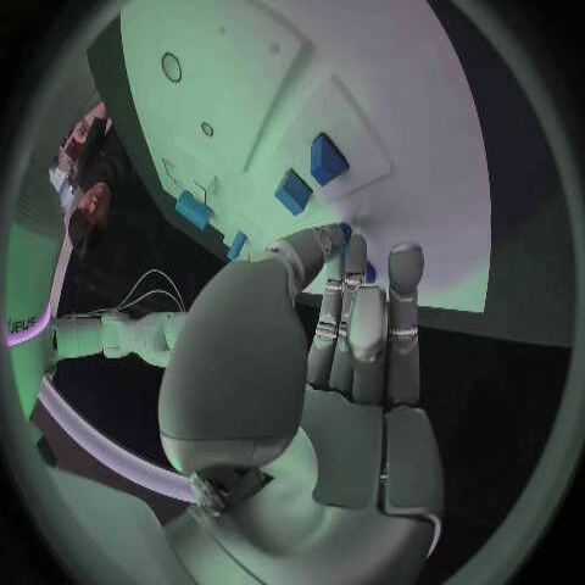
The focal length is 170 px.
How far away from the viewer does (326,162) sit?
74mm

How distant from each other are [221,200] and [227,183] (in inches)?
1.90

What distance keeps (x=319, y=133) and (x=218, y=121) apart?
76 mm

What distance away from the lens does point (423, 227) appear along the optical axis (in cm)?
9.1

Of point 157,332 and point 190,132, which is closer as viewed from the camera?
point 190,132

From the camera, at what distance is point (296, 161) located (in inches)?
3.93

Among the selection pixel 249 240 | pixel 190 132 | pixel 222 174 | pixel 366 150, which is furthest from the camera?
pixel 249 240

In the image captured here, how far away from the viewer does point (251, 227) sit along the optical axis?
0.740 ft

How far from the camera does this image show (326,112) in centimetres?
6.4

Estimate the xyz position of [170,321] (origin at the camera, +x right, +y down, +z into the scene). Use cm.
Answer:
(-30.1, 5.6, 32.9)

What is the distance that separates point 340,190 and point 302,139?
0.037 m

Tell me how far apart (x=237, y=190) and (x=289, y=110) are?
112 mm

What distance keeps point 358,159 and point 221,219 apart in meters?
0.248

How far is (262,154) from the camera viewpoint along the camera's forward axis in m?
0.108

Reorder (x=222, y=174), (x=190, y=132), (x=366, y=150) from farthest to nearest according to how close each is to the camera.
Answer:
(x=222, y=174) → (x=190, y=132) → (x=366, y=150)

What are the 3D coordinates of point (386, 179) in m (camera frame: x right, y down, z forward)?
(0.057, -0.055, 0.082)

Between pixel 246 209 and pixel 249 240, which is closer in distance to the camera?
pixel 246 209

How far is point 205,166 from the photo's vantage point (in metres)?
0.145

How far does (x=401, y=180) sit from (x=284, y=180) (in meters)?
0.076

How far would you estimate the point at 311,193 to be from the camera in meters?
0.113

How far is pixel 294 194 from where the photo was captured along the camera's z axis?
0.343 ft

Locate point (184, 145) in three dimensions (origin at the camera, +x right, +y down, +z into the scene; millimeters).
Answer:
(-114, -123, 122)

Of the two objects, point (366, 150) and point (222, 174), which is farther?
point (222, 174)
